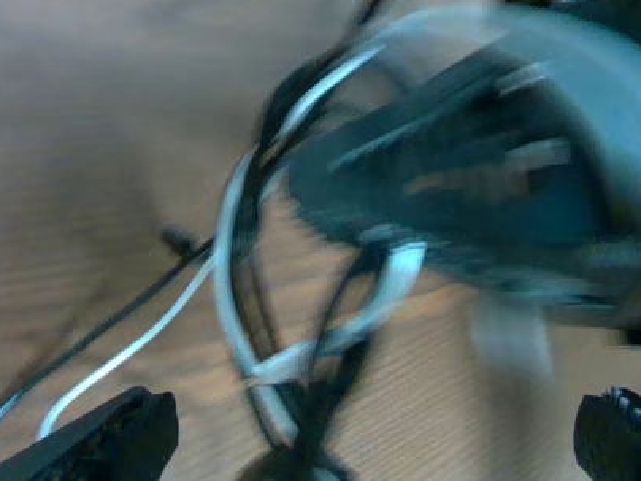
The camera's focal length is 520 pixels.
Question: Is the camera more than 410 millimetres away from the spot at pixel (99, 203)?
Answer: no

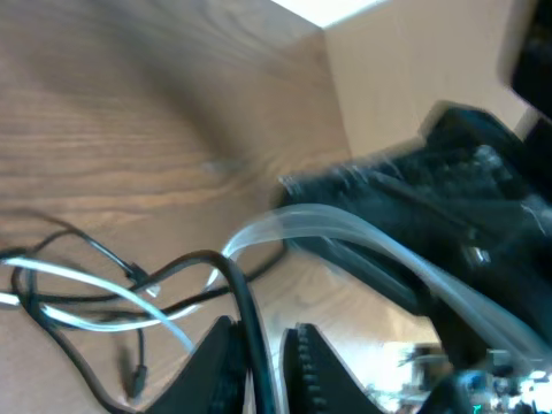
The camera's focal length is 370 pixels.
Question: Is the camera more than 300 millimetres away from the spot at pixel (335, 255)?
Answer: no

